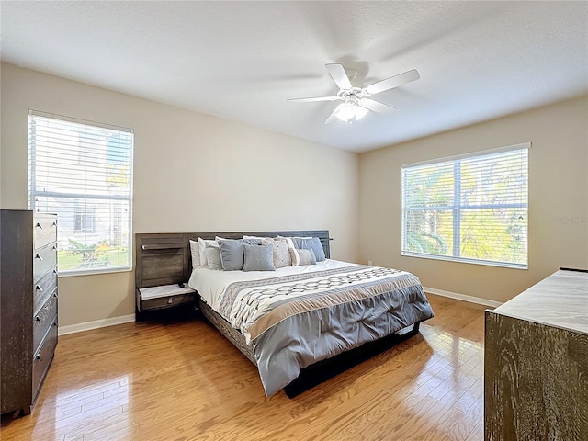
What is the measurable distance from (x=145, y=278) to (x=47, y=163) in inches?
62.1

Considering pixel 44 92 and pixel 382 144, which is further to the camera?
pixel 382 144

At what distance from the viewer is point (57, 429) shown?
5.19ft

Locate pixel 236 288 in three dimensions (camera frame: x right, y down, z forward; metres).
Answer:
(-0.53, 0.63, 2.52)

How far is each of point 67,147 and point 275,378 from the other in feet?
10.3

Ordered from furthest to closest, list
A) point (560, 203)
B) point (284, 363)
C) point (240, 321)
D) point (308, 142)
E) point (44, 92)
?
point (308, 142), point (560, 203), point (44, 92), point (240, 321), point (284, 363)

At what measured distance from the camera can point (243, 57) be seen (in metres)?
2.44

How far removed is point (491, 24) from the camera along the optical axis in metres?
2.02

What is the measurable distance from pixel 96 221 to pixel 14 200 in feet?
2.22

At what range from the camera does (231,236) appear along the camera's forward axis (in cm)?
400

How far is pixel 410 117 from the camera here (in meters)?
3.79

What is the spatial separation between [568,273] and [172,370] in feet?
10.6

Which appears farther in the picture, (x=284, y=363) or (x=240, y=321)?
(x=240, y=321)

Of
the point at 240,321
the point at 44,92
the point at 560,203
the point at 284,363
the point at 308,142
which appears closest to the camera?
the point at 284,363

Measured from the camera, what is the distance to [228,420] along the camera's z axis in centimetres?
168

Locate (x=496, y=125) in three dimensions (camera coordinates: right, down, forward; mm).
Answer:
(2875, -1349, 3863)

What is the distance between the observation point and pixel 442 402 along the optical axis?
1.86 meters

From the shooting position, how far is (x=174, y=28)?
2.08 m

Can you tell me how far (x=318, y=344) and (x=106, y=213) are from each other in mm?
2791

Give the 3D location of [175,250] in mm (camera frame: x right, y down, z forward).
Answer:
(-1549, 389, 3545)

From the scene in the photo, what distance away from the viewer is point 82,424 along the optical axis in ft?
5.36

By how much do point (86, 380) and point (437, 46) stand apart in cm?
386

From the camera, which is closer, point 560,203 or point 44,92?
point 44,92
